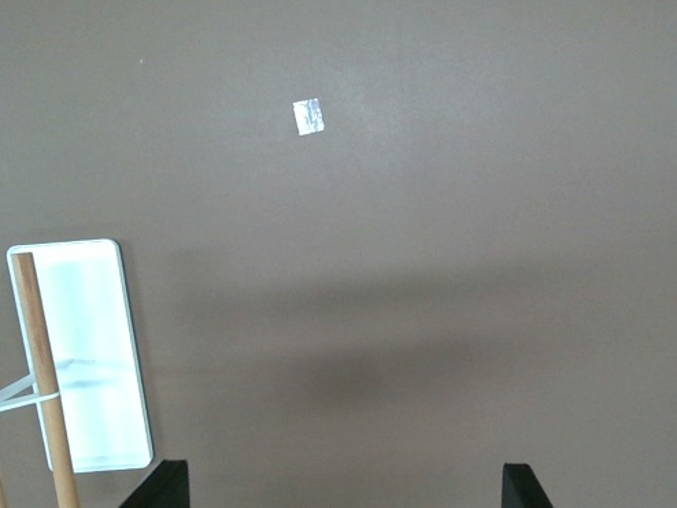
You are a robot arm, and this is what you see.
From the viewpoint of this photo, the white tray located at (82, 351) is 546 mm away.
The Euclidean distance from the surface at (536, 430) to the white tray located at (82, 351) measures 468 mm.
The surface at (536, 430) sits 529 mm from the camera.
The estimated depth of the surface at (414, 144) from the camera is 499 mm.
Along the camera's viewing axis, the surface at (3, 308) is 548 mm out.
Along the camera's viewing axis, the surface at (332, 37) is 492 mm out.
